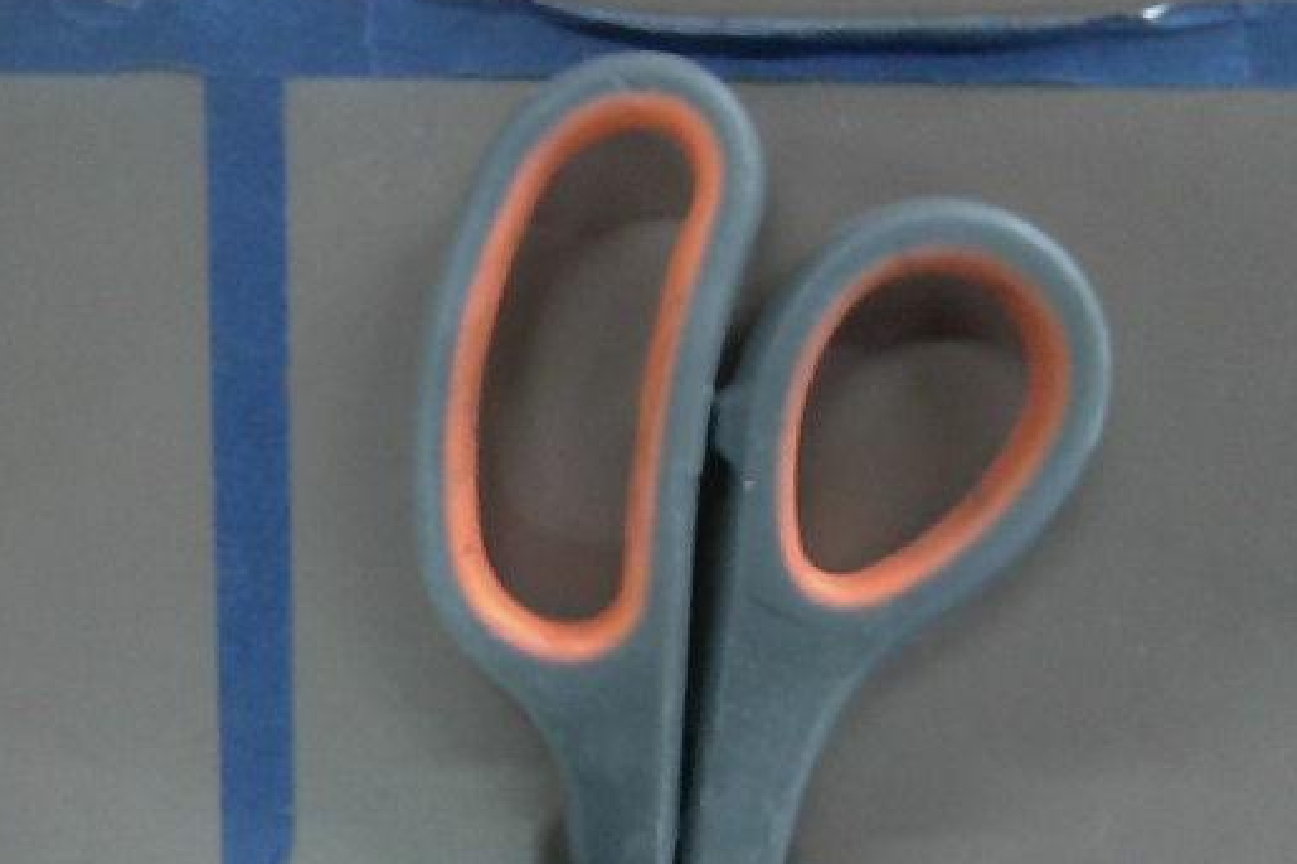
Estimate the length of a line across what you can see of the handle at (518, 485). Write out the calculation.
Actual size ≈ 3.4 cm
Endpoints: (418, 472), (693, 509)
Size in pixels = √((693 − 418)² + (509 − 472)²) = 277 px
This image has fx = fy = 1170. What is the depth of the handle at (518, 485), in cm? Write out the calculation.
Depth = focal length × actual size / size in pixels = 1170 × 3.4 / 277 = 14.4 cm
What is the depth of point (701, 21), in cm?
13.9
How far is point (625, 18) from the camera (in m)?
0.14
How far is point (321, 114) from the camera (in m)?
0.14
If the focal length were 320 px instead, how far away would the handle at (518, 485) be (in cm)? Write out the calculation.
Depth = focal length × actual size / size in pixels = 320 × 3.4 / 277 = 3.9 cm
